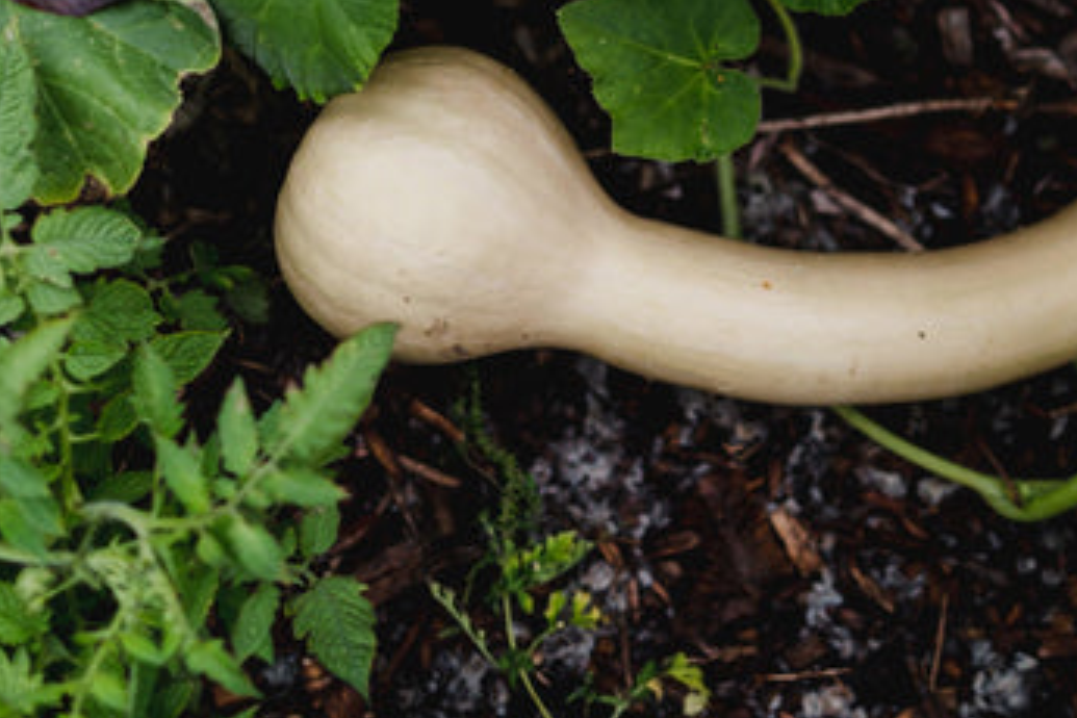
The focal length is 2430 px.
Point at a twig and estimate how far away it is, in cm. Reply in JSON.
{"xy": [888, 113], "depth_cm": 96.7}
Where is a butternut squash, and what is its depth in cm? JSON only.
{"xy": [688, 301], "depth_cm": 88.3}
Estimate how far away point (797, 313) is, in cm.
88.6
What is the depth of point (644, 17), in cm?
84.8
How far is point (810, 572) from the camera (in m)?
0.926
